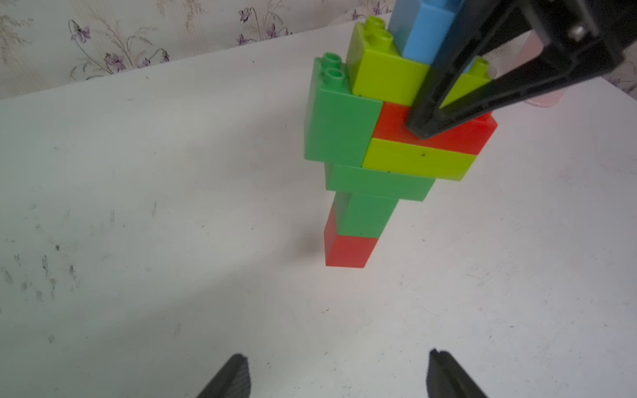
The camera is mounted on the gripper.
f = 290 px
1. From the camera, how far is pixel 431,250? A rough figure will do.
30 cm
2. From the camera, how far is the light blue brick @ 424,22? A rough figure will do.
10 cm
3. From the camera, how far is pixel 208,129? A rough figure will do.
37 cm
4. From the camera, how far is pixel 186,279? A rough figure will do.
27 cm
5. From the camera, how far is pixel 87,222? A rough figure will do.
30 cm
